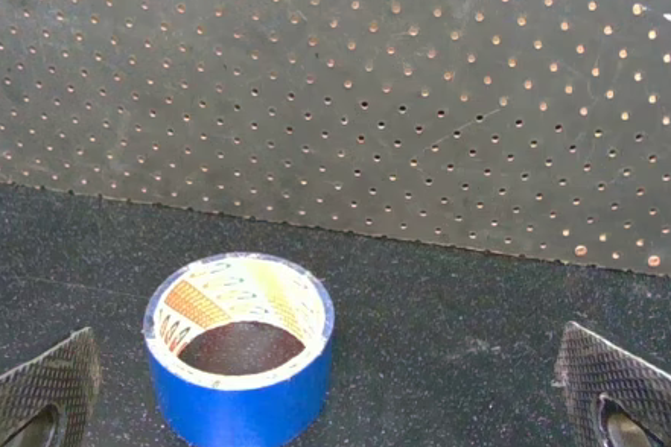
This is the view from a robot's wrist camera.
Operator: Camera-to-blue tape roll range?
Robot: 218 millimeters.
